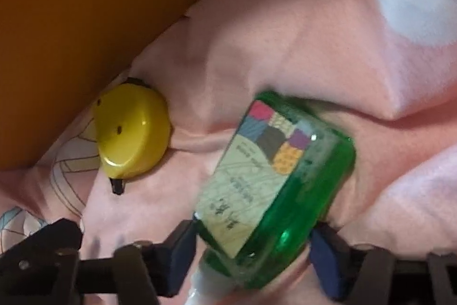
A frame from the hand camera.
estimated width of the green bottle = 49 mm
the green bottle range from camera = 137 mm
